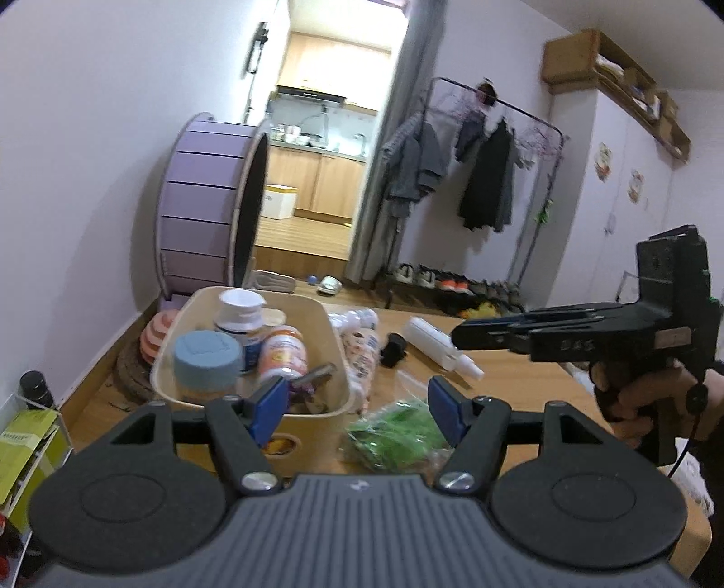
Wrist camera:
Along the camera's viewing axis, the blue-lidded jar near (x=206, y=358) is 8 inches out.
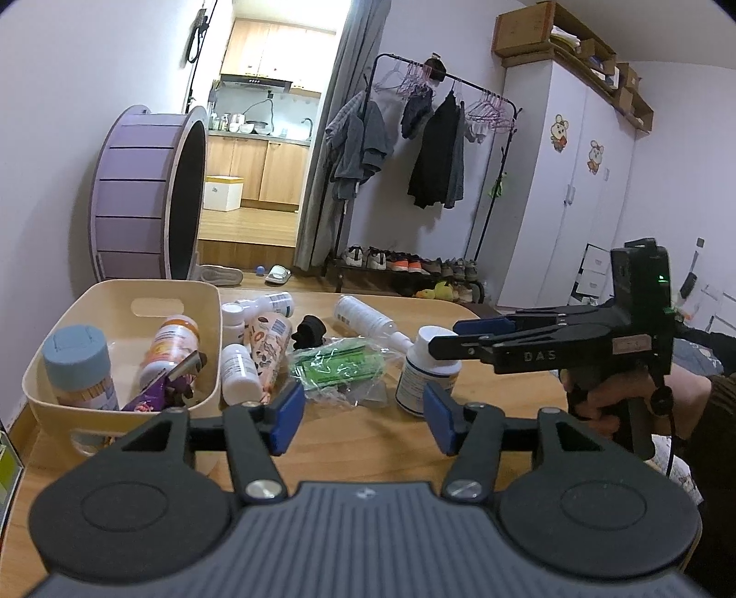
Along the camera's viewing axis, the spray bottle near (x=368, y=319) is 16 inches out.
